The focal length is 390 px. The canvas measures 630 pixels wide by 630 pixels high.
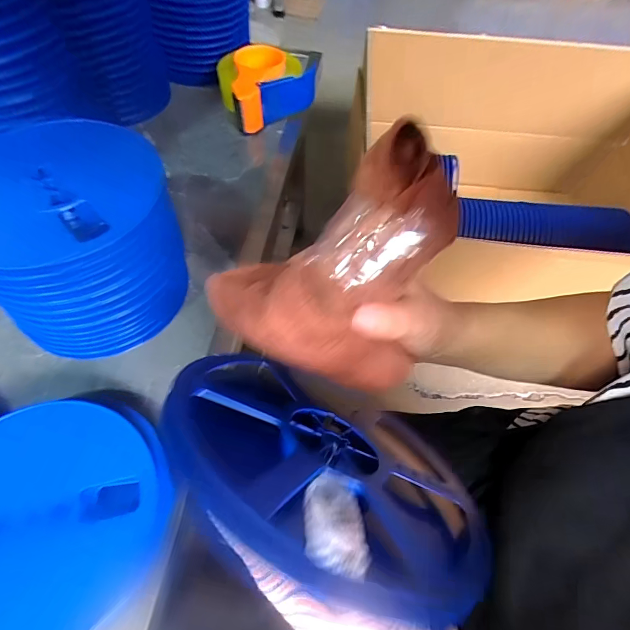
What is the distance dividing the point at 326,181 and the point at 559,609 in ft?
3.869

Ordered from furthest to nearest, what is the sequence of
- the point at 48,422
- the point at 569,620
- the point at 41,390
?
the point at 41,390 > the point at 48,422 > the point at 569,620

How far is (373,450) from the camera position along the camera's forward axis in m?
0.218

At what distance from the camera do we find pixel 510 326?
11.93 inches

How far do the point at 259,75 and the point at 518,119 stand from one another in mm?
748

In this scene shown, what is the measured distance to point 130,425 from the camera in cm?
32.2

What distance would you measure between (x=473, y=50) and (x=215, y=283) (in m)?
0.849

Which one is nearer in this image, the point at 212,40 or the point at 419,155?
the point at 419,155

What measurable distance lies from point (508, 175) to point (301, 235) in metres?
0.579

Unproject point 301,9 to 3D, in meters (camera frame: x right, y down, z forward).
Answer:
(-0.078, -1.699, 2.170)

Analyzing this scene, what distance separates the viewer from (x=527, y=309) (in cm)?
32.8

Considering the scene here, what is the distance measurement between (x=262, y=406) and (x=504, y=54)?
0.912 metres

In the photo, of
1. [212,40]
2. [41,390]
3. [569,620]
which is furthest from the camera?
[212,40]

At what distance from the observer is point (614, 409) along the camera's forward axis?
0.216 m

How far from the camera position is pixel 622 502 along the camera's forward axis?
0.194m

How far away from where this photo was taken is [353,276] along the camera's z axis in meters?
0.206

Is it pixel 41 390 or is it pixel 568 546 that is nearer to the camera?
pixel 568 546

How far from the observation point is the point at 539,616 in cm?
20.8

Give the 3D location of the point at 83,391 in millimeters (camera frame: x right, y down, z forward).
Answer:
(-219, 72, 369)

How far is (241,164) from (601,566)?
561 millimetres

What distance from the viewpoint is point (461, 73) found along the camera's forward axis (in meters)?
0.878

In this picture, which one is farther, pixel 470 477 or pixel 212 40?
pixel 212 40

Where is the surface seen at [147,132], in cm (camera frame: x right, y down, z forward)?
(-26.0, -28.4, 60.8)
